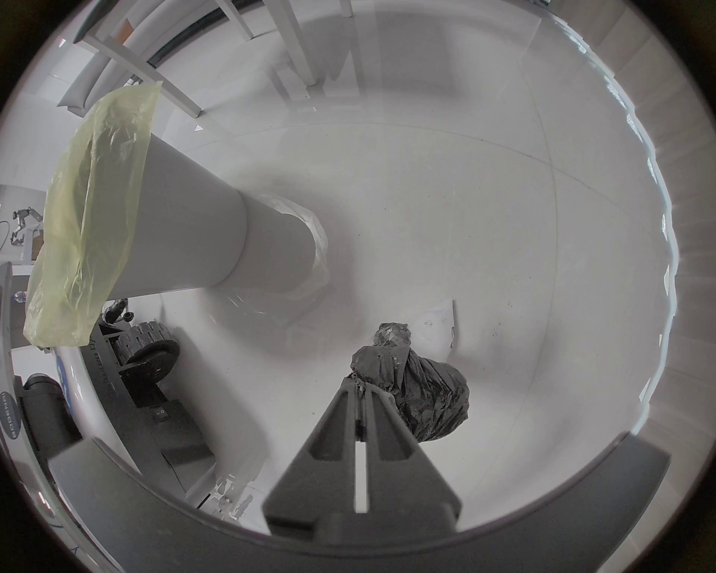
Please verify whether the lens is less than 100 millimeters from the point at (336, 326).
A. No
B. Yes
A
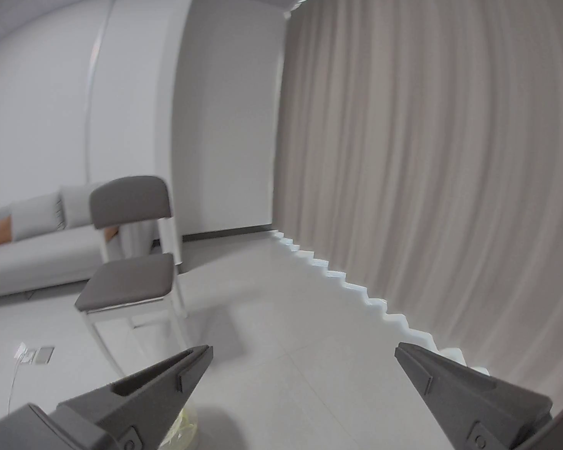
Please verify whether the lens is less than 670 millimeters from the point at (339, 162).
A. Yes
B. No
B
